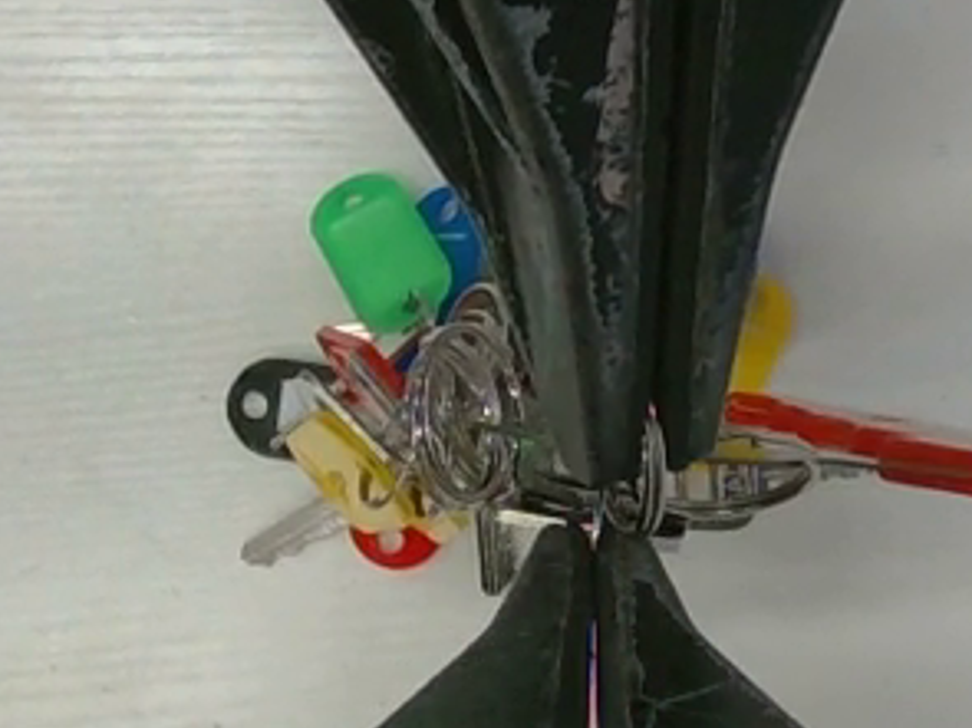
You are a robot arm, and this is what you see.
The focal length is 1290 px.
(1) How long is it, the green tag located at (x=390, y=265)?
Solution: 0.033 m
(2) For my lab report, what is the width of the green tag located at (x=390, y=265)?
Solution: 0.021 m
